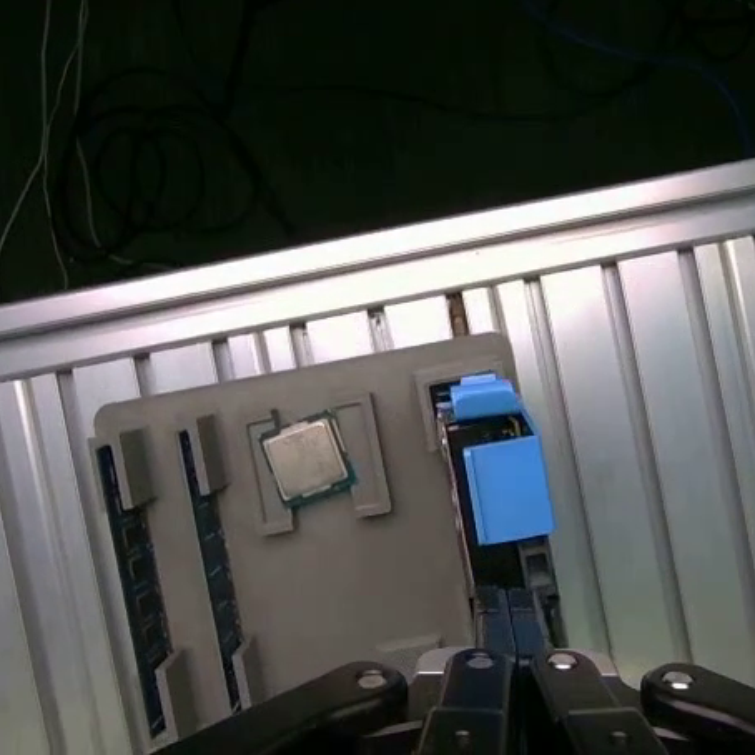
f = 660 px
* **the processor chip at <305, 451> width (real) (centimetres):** 4
